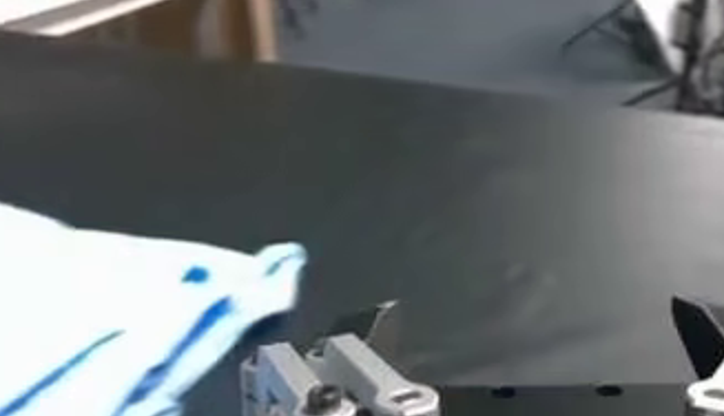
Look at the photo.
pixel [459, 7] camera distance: 391 centimeters.
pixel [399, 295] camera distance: 37 centimeters.
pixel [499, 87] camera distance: 285 centimeters.
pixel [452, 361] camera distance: 33 centimeters.
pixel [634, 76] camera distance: 291 centimeters.
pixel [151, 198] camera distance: 47 centimeters.
